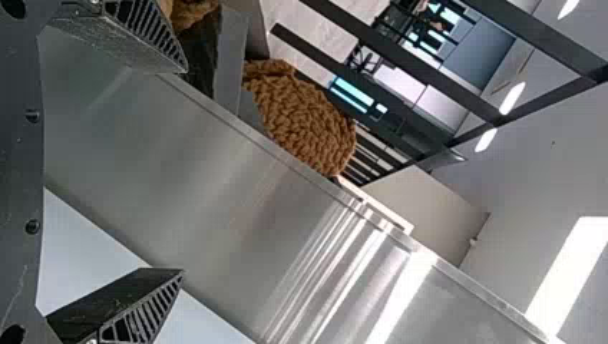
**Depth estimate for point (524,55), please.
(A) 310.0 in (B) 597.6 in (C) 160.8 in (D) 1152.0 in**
(C) 160.8 in

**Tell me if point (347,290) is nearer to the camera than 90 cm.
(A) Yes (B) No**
(A) Yes

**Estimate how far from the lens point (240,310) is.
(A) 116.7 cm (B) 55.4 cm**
(B) 55.4 cm

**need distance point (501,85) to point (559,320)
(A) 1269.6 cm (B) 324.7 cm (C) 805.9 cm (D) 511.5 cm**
(B) 324.7 cm

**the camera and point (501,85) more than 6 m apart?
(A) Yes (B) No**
(B) No

